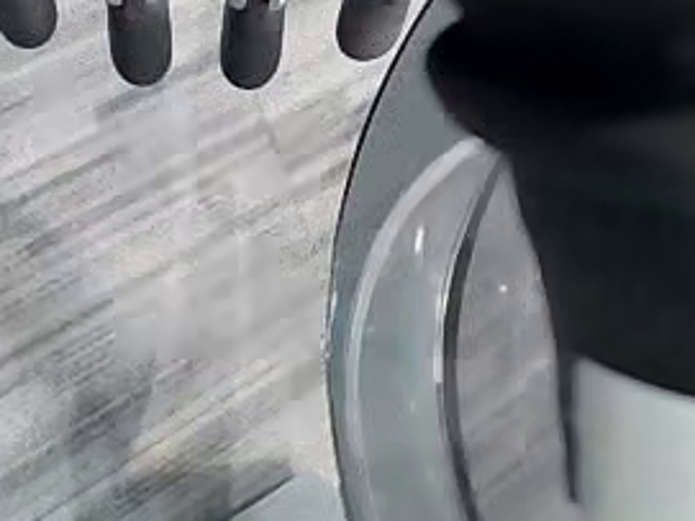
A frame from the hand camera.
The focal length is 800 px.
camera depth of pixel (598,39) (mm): 54
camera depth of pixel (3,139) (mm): 504
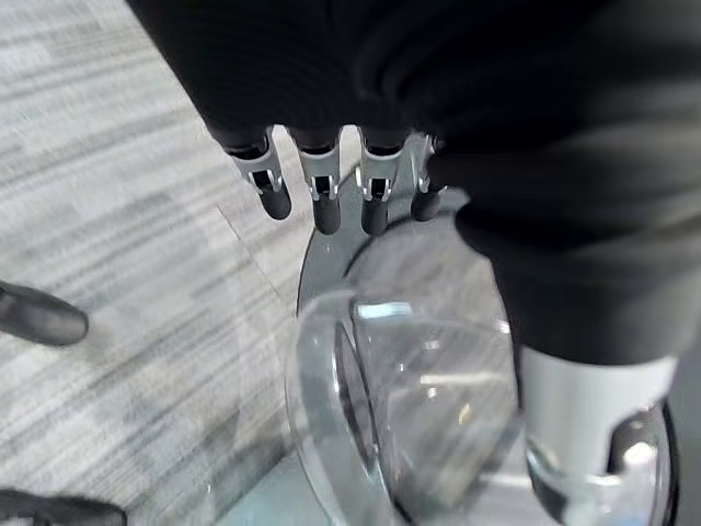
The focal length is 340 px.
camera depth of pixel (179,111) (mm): 542
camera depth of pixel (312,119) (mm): 81
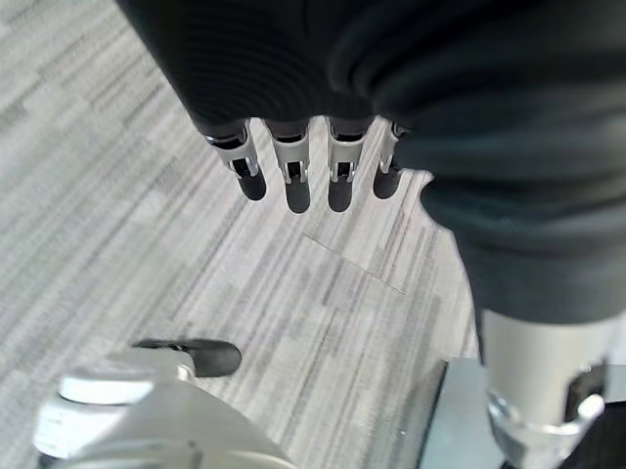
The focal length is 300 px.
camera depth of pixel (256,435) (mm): 226
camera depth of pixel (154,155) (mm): 575
